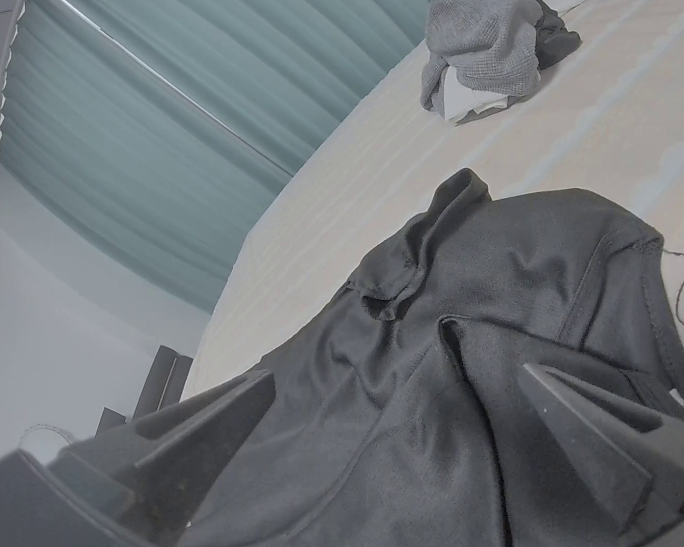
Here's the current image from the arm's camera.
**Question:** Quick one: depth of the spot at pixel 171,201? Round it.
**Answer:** 168 cm

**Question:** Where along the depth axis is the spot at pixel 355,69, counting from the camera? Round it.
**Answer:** 114 cm

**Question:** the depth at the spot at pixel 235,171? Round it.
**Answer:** 154 cm

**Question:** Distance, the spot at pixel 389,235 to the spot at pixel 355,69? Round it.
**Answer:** 130 cm

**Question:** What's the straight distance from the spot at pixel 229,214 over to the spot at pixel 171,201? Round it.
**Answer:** 42 cm

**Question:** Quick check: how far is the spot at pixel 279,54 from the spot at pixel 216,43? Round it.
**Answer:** 35 cm

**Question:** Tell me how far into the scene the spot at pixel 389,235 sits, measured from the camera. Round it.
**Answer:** 27 cm

